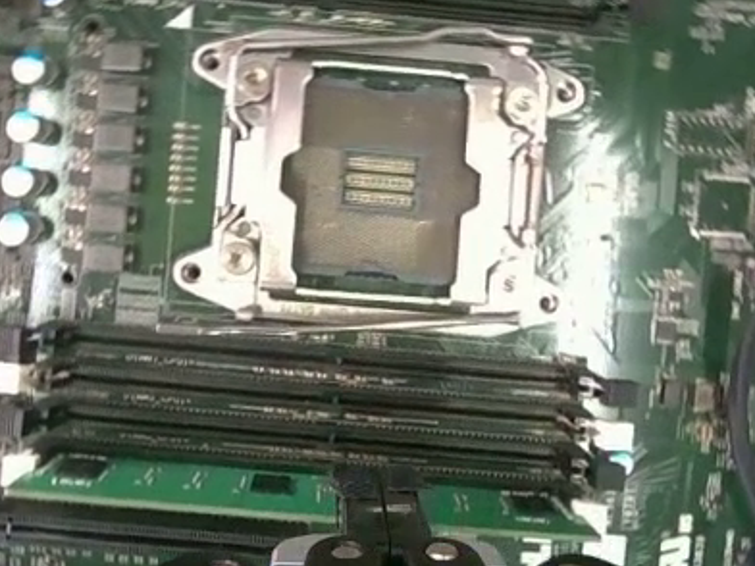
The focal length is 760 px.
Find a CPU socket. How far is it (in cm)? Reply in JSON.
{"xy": [378, 199], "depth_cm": 19.9}
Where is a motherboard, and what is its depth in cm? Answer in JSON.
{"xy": [280, 160], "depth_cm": 19.3}
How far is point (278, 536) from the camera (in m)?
0.20
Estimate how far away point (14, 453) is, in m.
0.20
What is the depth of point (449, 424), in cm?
19.9
